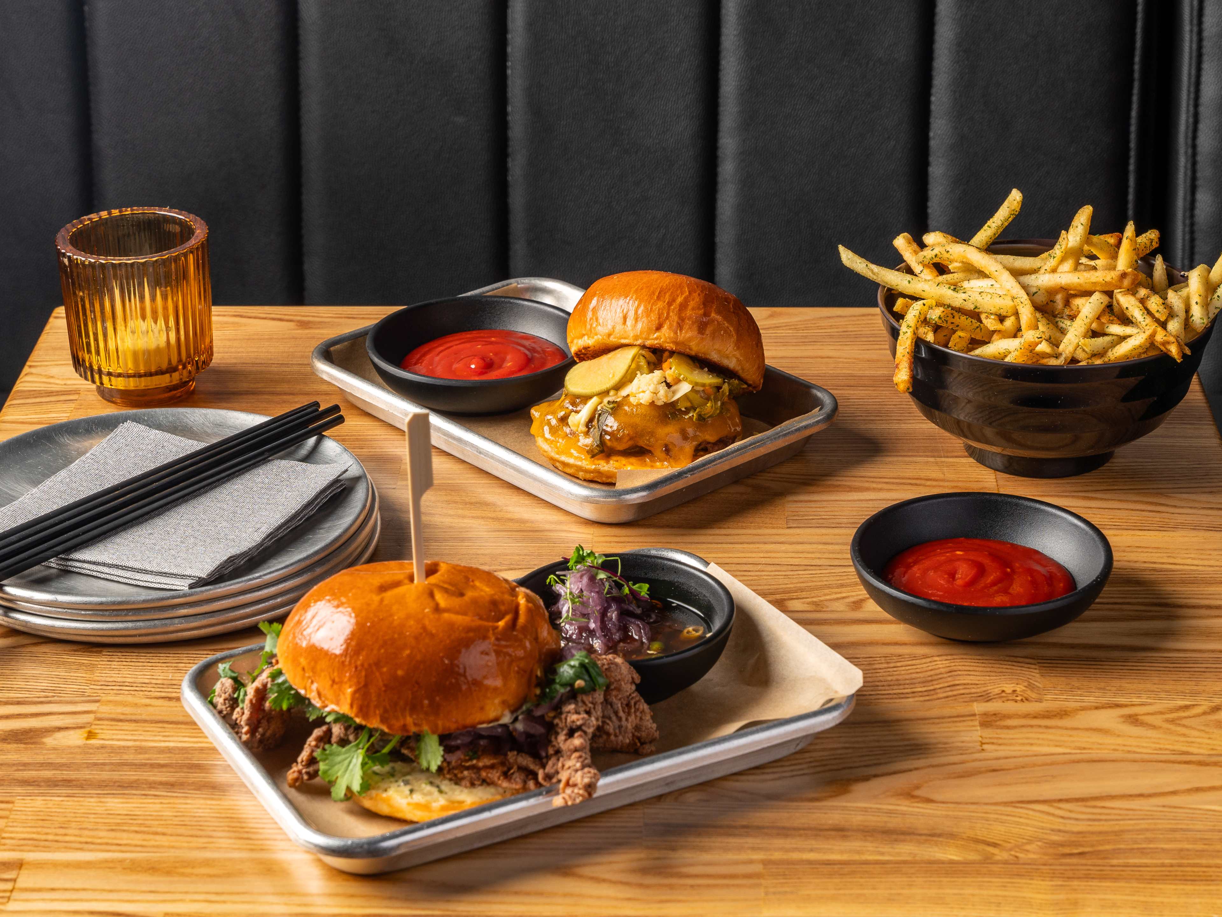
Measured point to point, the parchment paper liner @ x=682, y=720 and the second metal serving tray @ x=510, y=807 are 10 cm apart.
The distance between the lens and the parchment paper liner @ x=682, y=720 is 74 cm.
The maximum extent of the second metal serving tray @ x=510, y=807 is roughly 22 cm.
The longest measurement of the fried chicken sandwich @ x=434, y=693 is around 16 cm.
